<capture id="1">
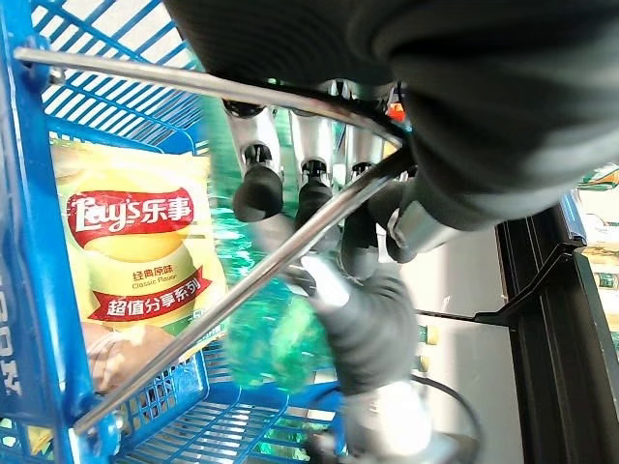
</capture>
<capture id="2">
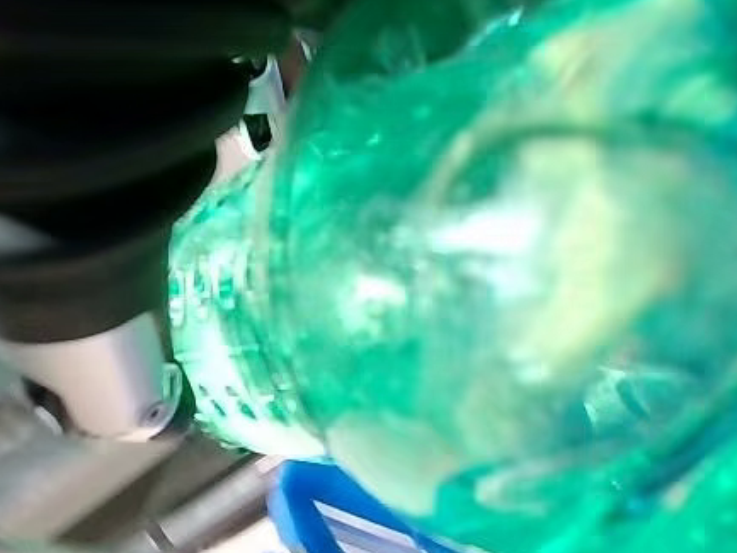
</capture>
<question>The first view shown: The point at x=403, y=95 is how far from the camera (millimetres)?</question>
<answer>Around 61 millimeters.</answer>
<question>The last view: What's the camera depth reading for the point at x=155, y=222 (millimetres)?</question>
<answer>Around 82 millimeters.</answer>
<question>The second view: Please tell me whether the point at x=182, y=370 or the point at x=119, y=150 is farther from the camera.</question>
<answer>The point at x=182, y=370.</answer>
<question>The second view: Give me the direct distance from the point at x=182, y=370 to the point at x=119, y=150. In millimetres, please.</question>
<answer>Around 99 millimeters.</answer>
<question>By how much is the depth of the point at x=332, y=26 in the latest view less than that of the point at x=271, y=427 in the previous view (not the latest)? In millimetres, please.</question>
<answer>317 millimeters.</answer>
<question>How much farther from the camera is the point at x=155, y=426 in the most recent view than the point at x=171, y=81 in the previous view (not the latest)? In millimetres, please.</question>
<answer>46 millimeters.</answer>
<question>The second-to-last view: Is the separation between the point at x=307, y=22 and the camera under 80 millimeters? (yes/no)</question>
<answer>Yes.</answer>
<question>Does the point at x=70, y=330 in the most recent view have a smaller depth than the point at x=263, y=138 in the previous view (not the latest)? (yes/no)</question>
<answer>Yes.</answer>
